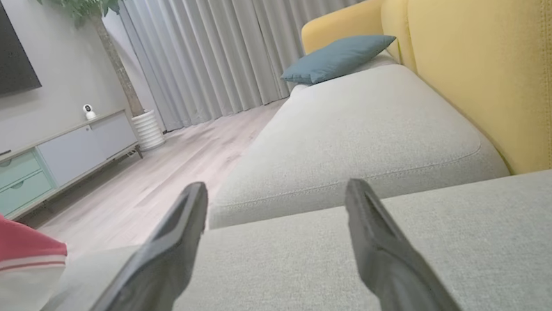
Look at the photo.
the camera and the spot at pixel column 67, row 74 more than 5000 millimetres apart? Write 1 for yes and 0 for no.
0
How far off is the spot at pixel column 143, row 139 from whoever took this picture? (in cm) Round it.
The spot at pixel column 143, row 139 sits about 343 centimetres away.
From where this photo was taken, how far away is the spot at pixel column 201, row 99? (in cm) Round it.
It's roughly 407 centimetres from the lens.
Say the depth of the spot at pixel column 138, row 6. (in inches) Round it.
152 inches from the camera.
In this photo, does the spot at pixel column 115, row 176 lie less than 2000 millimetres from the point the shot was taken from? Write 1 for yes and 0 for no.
0
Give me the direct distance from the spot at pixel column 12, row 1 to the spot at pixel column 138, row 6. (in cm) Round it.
It comes to 137 centimetres.
